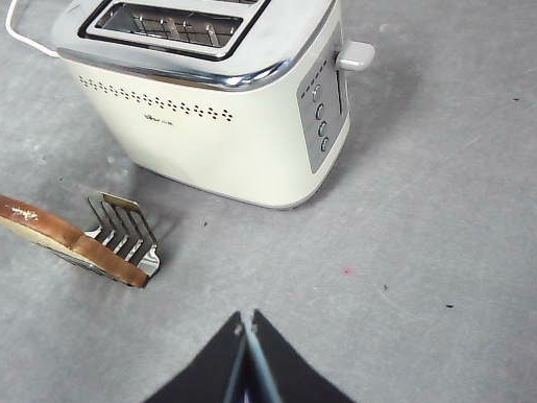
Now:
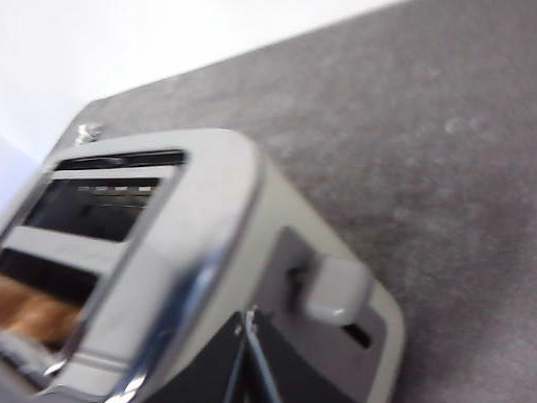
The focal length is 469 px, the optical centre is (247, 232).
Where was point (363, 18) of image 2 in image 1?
out of view
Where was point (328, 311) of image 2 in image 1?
[355, 64]
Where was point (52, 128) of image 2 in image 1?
out of view
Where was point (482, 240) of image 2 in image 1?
[392, 91]
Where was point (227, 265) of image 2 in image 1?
[324, 22]
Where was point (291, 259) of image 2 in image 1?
[338, 38]
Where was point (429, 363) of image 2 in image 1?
[355, 147]
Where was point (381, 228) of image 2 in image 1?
hidden
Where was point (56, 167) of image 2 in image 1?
out of view
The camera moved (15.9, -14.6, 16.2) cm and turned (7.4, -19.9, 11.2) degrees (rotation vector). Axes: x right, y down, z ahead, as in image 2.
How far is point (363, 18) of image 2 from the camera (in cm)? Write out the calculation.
In image 1: out of view, so can't triangulate
Estimated depth ≈ 54.1 cm
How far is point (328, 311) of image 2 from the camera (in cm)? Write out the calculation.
In image 1: (355, 64)
Lens distortion: small
Corrected for the turn = (355, 64) rotated by (-7.4, 19.9, -11.2) degrees = (504, 75)
Shift in y = 75 − 311 = -236 px
Pixels from centre = 75 − 232 = -157 px
Depth = (focal length × move down − pixels from centre × move ahead) / shift = (469 × (-14.6) − (-157) × 16.2) / (-236) = (-6847.4 − (-2543.4)) / (-236) = -4304 / (-236) = 18.2 cm
